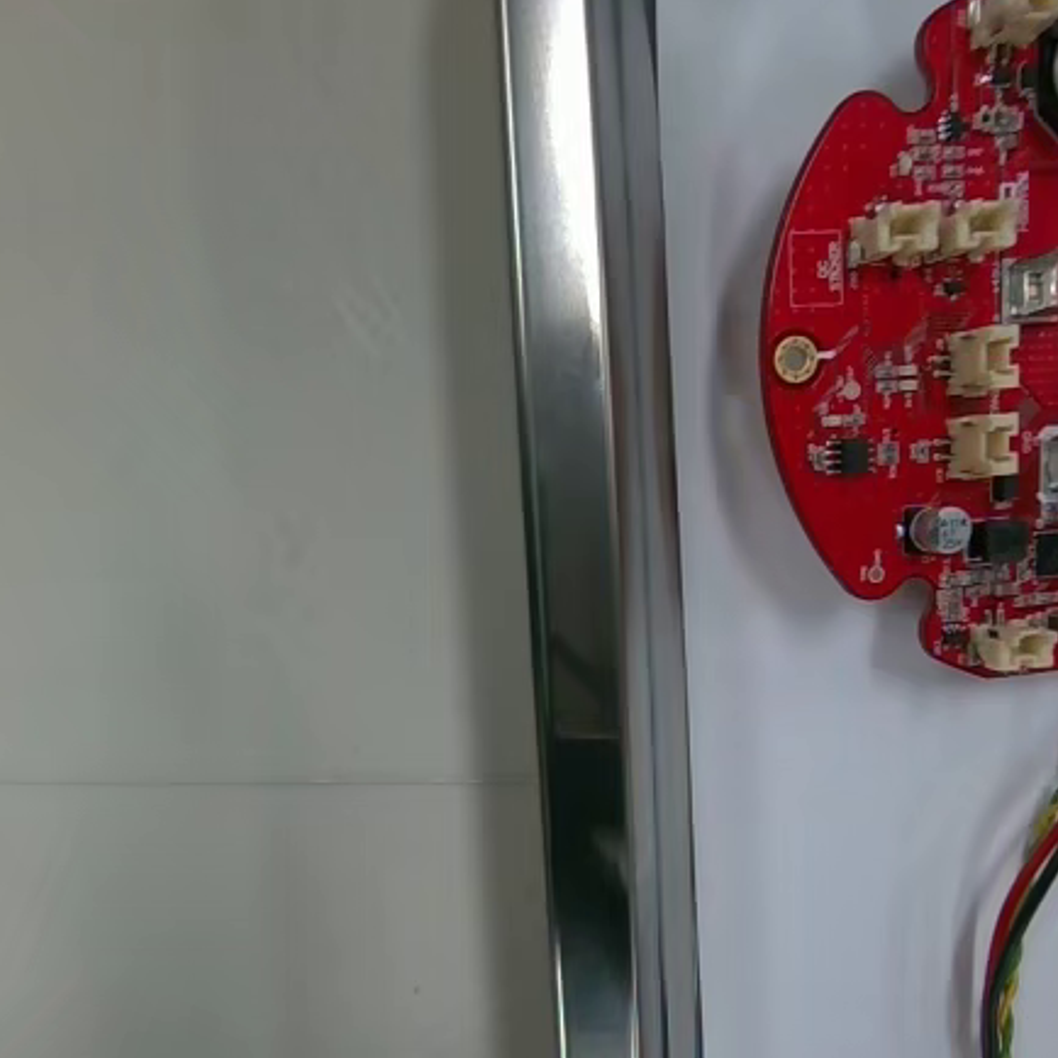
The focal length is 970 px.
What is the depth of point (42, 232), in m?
0.139
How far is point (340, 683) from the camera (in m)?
0.151
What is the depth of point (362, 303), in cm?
14.1
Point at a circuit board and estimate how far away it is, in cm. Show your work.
Location: (922, 318)
Edge pixels: (933, 15), (933, 654)
Span in pixels = 654 - 15 = 639 px
Physical span ≈ 8.2 cm
Depth = focal length × physical span / span in pixels = 970 × 8.2 / 639 = 12.4 cm
